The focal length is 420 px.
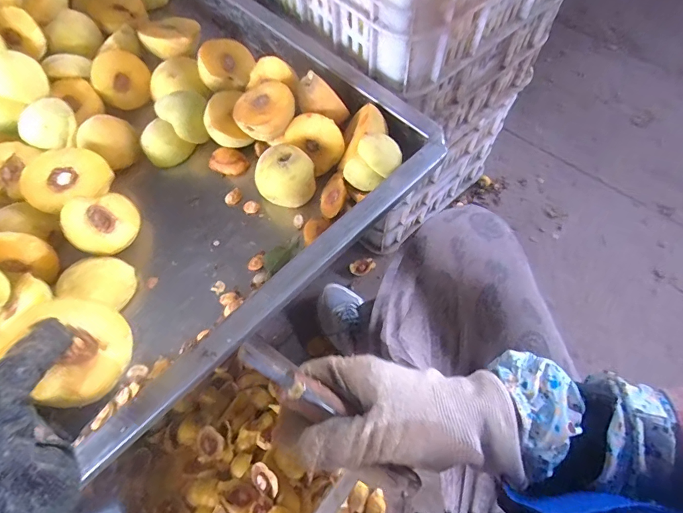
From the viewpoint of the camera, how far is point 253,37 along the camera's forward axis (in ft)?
1.791

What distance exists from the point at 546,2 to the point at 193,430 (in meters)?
0.733

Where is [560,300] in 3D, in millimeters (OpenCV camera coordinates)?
(429, 86, 816)

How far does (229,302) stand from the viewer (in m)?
0.397

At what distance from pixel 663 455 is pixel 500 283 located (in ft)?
0.482

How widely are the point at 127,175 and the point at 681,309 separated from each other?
980 millimetres

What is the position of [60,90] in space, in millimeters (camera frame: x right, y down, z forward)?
(-325, -192, 482)

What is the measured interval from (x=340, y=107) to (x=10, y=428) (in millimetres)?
379

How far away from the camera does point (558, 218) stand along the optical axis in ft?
2.980

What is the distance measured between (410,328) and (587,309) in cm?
57.1

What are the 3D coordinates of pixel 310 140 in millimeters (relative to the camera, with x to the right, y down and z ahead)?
(-33, -121, 437)

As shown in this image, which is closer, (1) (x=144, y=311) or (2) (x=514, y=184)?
(1) (x=144, y=311)

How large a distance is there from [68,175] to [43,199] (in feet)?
0.108

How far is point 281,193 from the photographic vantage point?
1.390 ft

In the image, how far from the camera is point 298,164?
16.23 inches

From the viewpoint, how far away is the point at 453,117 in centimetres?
60.7

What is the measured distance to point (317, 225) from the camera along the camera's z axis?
41.6cm

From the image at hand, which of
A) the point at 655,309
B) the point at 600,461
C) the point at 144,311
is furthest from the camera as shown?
the point at 655,309

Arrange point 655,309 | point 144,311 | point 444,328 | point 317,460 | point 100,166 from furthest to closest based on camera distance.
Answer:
point 655,309, point 100,166, point 144,311, point 444,328, point 317,460

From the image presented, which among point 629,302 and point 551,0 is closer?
point 551,0

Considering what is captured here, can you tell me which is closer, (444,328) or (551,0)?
(444,328)

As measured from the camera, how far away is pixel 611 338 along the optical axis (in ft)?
2.564

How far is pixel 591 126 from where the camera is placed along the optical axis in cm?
105.5
